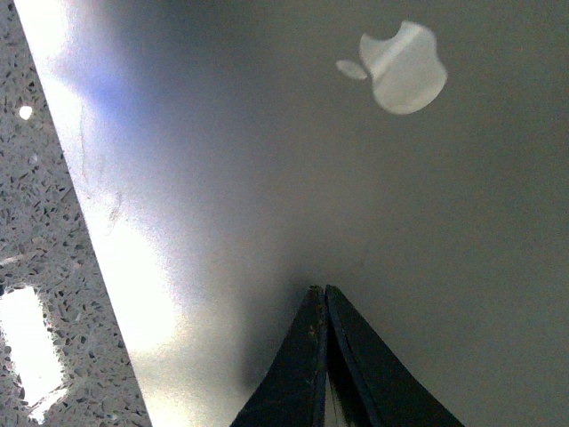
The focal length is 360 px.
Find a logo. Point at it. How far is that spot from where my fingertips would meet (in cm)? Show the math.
Where the fingertips would meet: pixel (312, 297), depth ≈ 10.0 cm
Logo: pixel (404, 67), depth ≈ 11.0 cm
Forward = object depth − fingertip depth = 11.0 − 10.0 = 1.0 cm
Right of the fingertips ≈ 3.0 cm
Down from the fingertips ≈ -7.0 cm
Straight-line distance = √(forward² + right² + down²) = √(1.0² + 3.0² + (-7.0)²) = 7.7 cm
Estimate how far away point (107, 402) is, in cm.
10.7
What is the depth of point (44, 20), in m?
0.098
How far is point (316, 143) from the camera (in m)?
0.105
